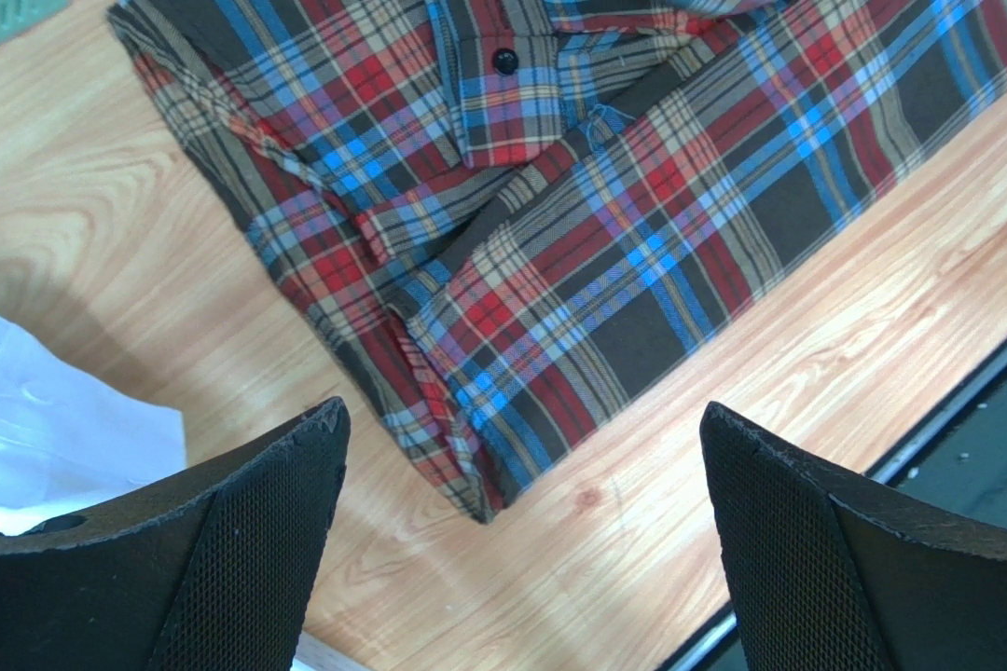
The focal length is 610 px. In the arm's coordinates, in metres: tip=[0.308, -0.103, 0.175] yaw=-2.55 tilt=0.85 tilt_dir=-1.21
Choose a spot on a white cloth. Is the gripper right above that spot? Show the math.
White cloth: at (19, 419)
Spot straight below the gripper: (444, 363)
Gap right in the picture ~ -0.143 m
Gap up in the picture ~ -0.009 m
Picture right, in the arm's axes = (cos(yaw), sin(yaw)) = (cos(-2.55), sin(-2.55)) = (-0.830, -0.558)
Picture up, in the arm's axes = (-sin(yaw), cos(yaw)) = (0.558, -0.830)
Move = gap right * picture right + gap up * picture up = -0.143 * (-0.830, -0.558) + (-0.009) * (0.558, -0.830) = (0.114, 0.087) m
Target = tip + move = (0.308, -0.103) + (0.114, 0.087) = (0.422, -0.016) m
Length of the move = sqrt(0.114**2 + 0.087**2) = 0.143 m
Lined up (within 0.02 m)? 0.143 >= 0.02, so no
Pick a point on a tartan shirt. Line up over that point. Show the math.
Tartan shirt: at (593, 238)
Spot straight below the gripper: (444, 363)
Gap right in the picture ~ 0.077 m
Gap up in the picture ~ 0.064 m
Picture right, in the arm's axes = (cos(yaw), sin(yaw)) = (cos(-2.55), sin(-2.55)) = (-0.830, -0.558)
Picture up, in the arm's axes = (-sin(yaw), cos(yaw)) = (0.558, -0.830)
Move = gap right * picture right + gap up * picture up = 0.077 * (-0.830, -0.558) + 0.064 * (0.558, -0.830) = (-0.028, -0.096) m
Target = tip + move = (0.308, -0.103) + (-0.028, -0.096) = (0.280, -0.199) m
Length of the move = sqrt((-0.028)**2 + (-0.096)**2) = 0.100 m
Lined up before the move (within 0.02 m)? 0.100 >= 0.02, so no
